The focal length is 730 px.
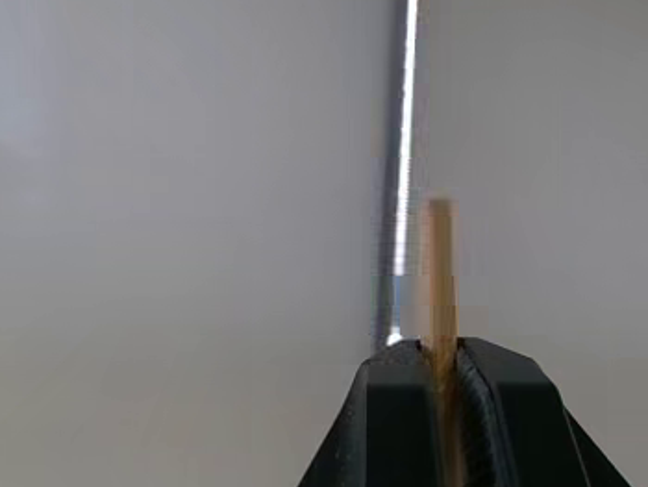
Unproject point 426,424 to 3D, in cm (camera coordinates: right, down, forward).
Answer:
(1.0, 1.8, 7.1)

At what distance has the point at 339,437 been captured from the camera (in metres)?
0.073

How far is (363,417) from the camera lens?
0.072 metres

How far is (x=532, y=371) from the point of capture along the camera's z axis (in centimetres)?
8.0

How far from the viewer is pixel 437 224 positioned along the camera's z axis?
0.112m

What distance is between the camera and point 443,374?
9.4 cm

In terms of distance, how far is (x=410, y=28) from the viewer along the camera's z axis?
0.767 meters

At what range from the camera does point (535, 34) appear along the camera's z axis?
2.654 feet

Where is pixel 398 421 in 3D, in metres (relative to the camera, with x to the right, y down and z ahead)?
(0.007, 0.018, 0.071)

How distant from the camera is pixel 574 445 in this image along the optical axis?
0.069m

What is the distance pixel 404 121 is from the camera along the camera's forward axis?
29.78 inches
